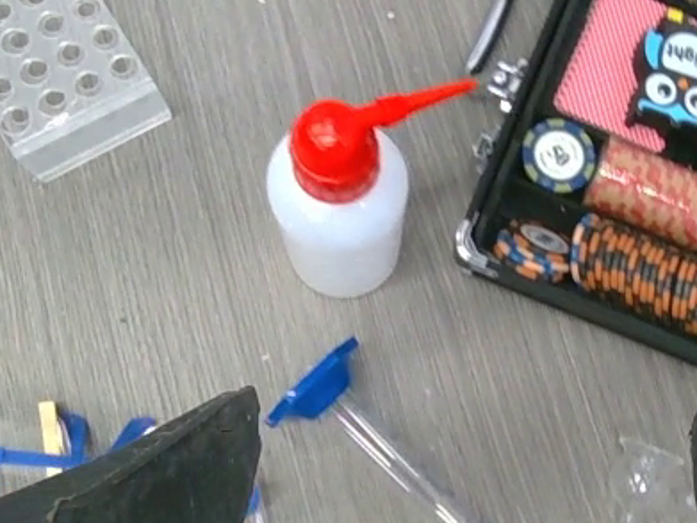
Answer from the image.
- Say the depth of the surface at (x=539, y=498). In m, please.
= 0.384
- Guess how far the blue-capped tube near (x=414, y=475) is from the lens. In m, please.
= 0.389
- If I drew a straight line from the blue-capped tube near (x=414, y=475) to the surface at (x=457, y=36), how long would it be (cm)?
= 25.2
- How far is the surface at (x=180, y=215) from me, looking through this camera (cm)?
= 43.2
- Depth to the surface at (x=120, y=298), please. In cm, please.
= 42.0
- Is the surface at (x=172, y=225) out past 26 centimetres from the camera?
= Yes.
